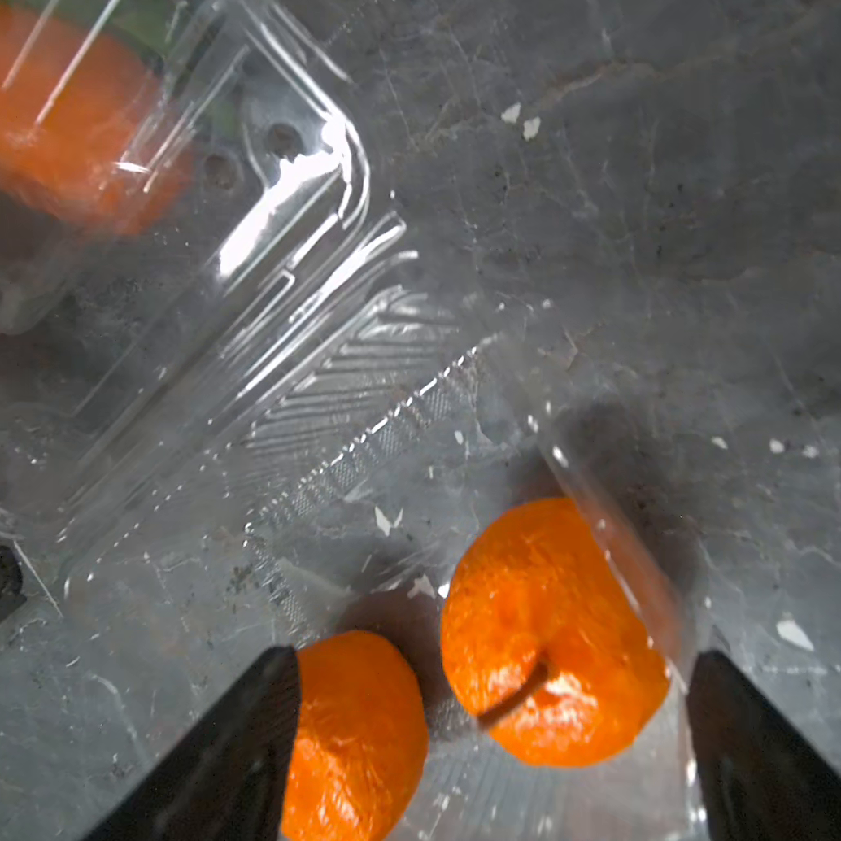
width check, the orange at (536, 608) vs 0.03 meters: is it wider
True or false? True
